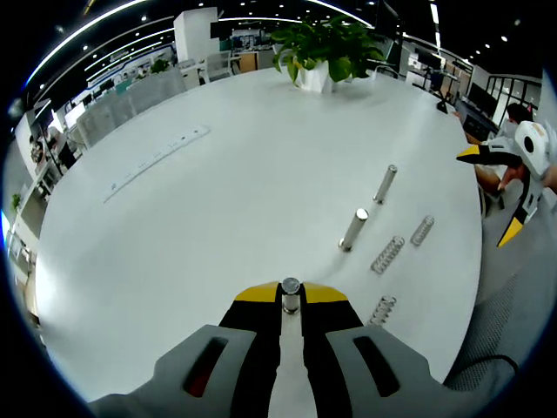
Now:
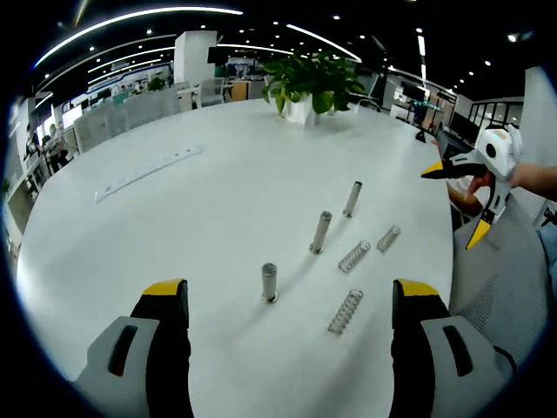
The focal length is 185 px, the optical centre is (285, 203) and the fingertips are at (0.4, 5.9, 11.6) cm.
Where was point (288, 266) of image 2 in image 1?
[317, 267]
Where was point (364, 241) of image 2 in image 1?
[398, 236]
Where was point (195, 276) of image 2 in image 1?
[223, 276]
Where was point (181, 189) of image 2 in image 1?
[191, 177]
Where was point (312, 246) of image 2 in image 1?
[343, 244]
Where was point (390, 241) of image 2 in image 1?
[424, 234]
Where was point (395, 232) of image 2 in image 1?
[429, 223]
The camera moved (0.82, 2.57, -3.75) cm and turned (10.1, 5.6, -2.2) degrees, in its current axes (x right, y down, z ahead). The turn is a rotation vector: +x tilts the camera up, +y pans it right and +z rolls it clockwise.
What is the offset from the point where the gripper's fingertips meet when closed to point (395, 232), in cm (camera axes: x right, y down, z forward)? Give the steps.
In image 1: (429, 223)
Lens distortion: significant, but it mostly cancels in the depth
Without the rotation = (429, 223) rotated by (-10.1, -5.6, 2.2) degrees = (405, 260)
Shift in y = 260 - 232 = 28 px
Pixels from centre = 260 - 203 = 57 px
Depth = (focal length * move down - pixels from centre * move ahead) / shift = (185 * 2.57 - 57 * (-3.75)) / 28 = (475.45 - (-213.75)) / 28 = 689.2 / 28 = 24.6 cm
Right of the camera ~ 16.9 cm
Down from the camera ~ 4.5 cm
From the fingertips = (right, down, depth) - fingertips = (16.9, 4.5, 24.6) - (0.4, 5.9, 11.6) = (16.5, -1.4, 13.0) cm
Between the fingers? no
